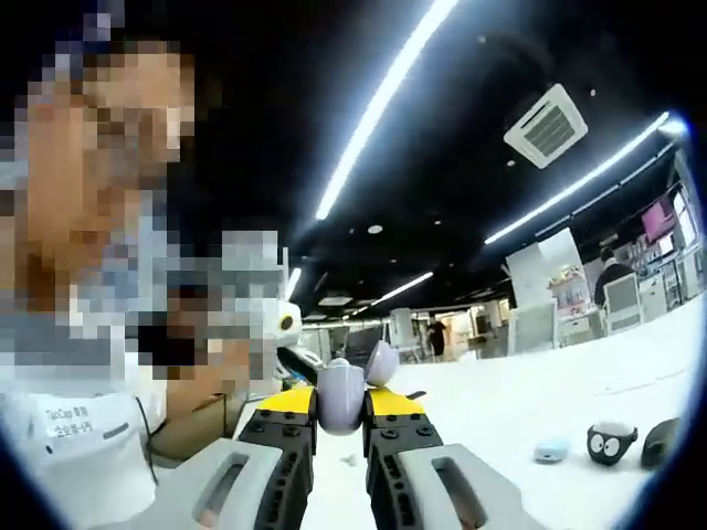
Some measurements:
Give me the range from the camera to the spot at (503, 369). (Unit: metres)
0.702 metres.
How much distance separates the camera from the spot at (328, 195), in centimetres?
255.6 centimetres.
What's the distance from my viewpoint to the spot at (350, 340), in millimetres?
1007 millimetres.
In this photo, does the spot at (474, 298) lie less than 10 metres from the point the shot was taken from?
Yes.
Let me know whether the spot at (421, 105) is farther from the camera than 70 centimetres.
Yes.
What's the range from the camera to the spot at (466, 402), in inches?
18.4 inches.
